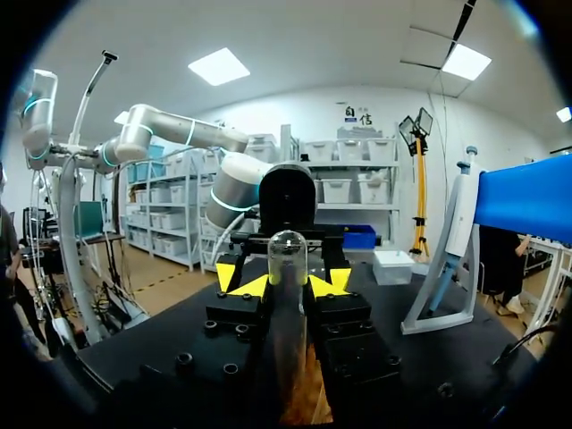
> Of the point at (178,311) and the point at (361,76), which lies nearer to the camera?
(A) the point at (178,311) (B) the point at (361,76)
A
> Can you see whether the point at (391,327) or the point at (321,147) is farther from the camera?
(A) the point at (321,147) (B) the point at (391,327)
A
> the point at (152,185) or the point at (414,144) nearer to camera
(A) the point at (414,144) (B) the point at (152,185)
A
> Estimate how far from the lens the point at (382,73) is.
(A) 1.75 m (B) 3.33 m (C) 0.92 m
A
